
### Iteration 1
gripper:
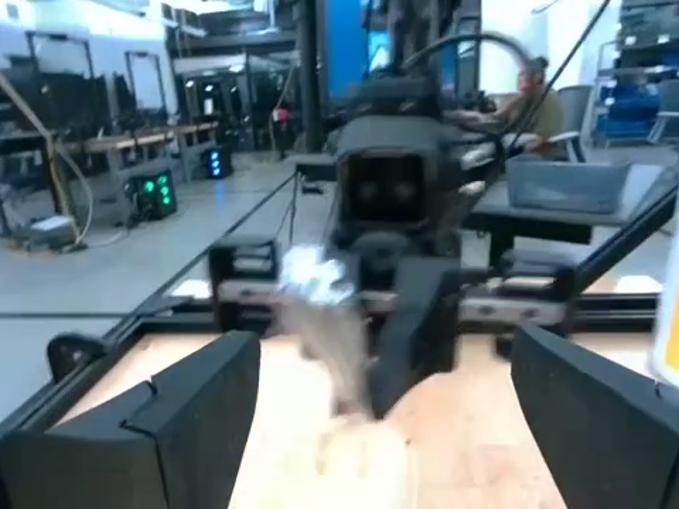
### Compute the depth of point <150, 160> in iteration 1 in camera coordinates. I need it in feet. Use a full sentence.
The estimated depth of point <150, 160> in iteration 1 from the camera is 16.6 feet.

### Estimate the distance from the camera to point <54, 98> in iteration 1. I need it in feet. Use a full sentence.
Measured from the camera, point <54, 98> in iteration 1 is 13.4 feet away.


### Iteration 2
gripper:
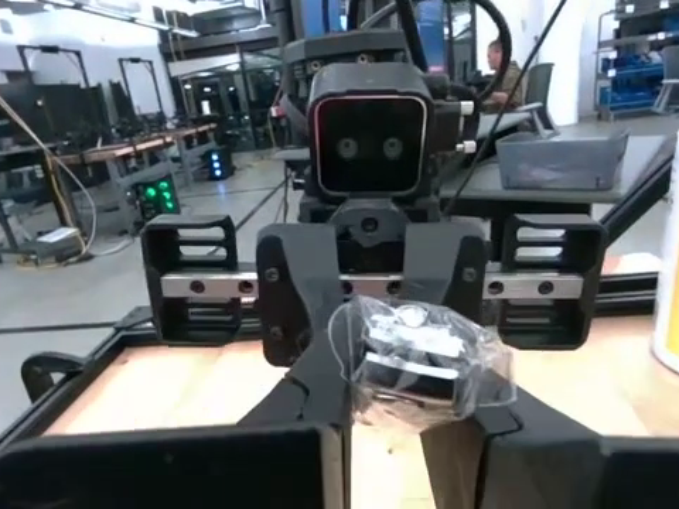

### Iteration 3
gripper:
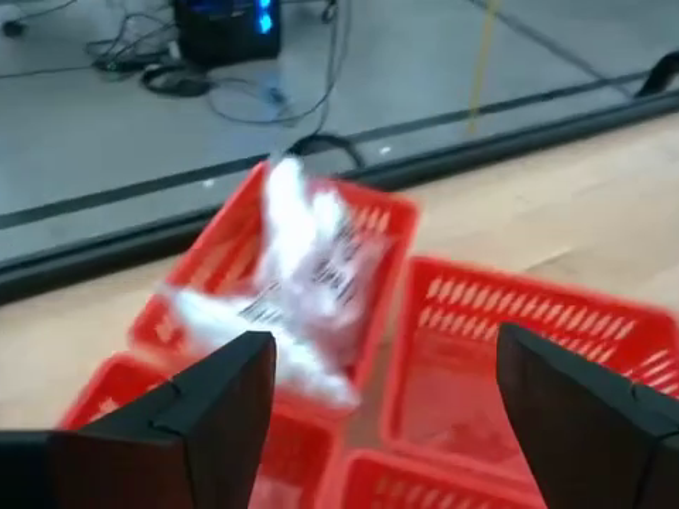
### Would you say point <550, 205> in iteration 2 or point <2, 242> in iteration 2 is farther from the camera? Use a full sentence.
As for point <550, 205> in iteration 2 and point <2, 242> in iteration 2, the farther away is point <2, 242> in iteration 2.

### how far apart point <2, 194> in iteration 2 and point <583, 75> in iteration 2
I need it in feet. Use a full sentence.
The segment joining point <2, 194> in iteration 2 and point <583, 75> in iteration 2 has a length of 20.6 feet.


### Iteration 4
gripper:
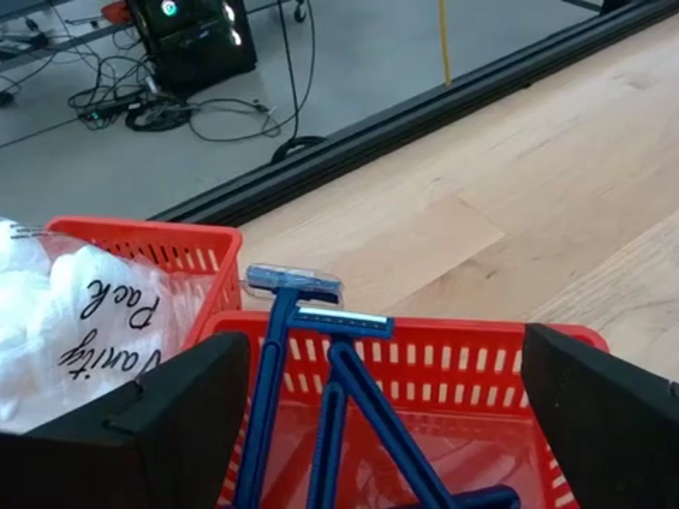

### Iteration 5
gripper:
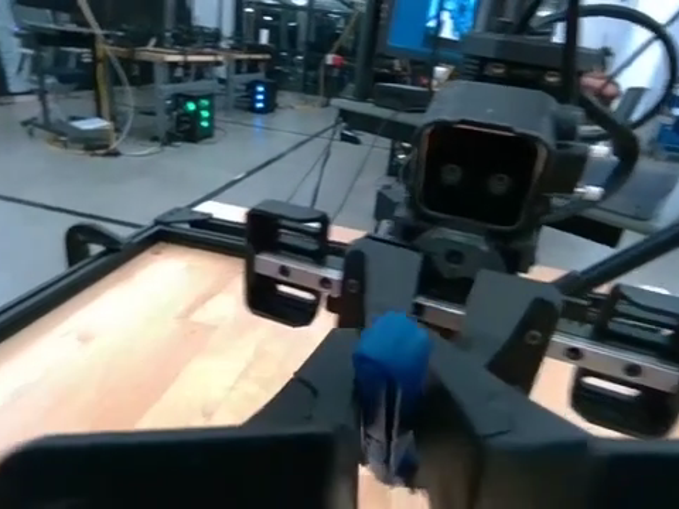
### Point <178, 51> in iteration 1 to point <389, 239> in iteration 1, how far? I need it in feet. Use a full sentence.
The estimated distance from point <389, 239> in iteration 1 to point <178, 51> in iteration 1 is 20.5 feet.


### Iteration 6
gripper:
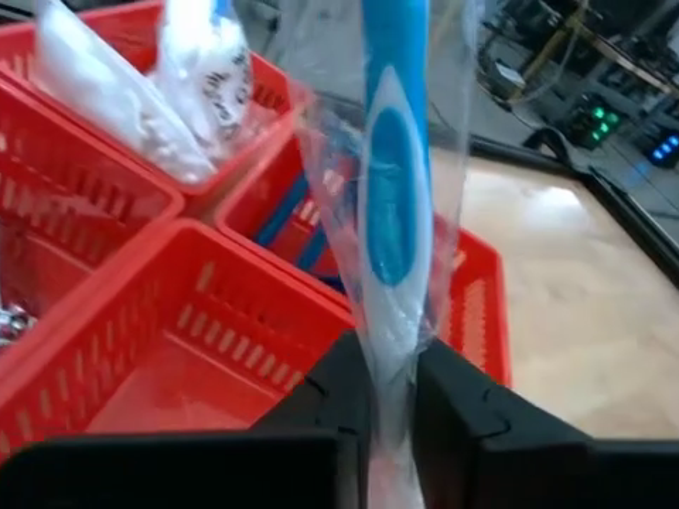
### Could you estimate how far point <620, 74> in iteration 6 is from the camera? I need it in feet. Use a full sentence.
The camera sees point <620, 74> in iteration 6 at a depth of 14.2 feet.

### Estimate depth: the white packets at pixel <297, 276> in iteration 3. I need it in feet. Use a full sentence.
The white packets at pixel <297, 276> in iteration 3 lies at roughly 0.7 feet from the camera.

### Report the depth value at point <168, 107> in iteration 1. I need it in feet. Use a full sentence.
The distance from the camera to point <168, 107> in iteration 1 is 18.3 feet.

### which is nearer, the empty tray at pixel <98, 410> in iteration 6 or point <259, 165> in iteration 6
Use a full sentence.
Between the empty tray at pixel <98, 410> in iteration 6 and point <259, 165> in iteration 6, the one closer to the camera is the empty tray at pixel <98, 410> in iteration 6.

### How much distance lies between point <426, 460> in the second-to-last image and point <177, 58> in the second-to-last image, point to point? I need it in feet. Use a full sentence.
Point <177, 58> in the second-to-last image lies at a distance from point <426, 460> in the second-to-last image of about 15.9 feet.

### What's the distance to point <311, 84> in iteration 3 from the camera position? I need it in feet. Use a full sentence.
The camera is separated from point <311, 84> in iteration 3 by 7.4 feet.

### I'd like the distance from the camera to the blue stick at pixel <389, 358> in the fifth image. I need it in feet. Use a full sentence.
Looking through the camera, the blue stick at pixel <389, 358> in the fifth image is about 0.3 feet away.

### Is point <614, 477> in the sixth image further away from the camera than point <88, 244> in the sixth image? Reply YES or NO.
NO.

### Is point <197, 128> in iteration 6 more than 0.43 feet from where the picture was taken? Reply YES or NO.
YES.

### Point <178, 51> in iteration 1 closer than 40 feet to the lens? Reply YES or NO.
YES.

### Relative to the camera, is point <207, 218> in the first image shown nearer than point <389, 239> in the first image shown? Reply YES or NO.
NO.

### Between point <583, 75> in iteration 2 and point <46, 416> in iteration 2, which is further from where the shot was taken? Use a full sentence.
Given point <46, 416> in iteration 2 and point <583, 75> in iteration 2, the farther one from the lens is point <583, 75> in iteration 2.

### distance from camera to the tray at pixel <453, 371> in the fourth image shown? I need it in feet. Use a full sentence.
The z-distance from the camera to the tray at pixel <453, 371> in the fourth image shown is 0.6 feet.

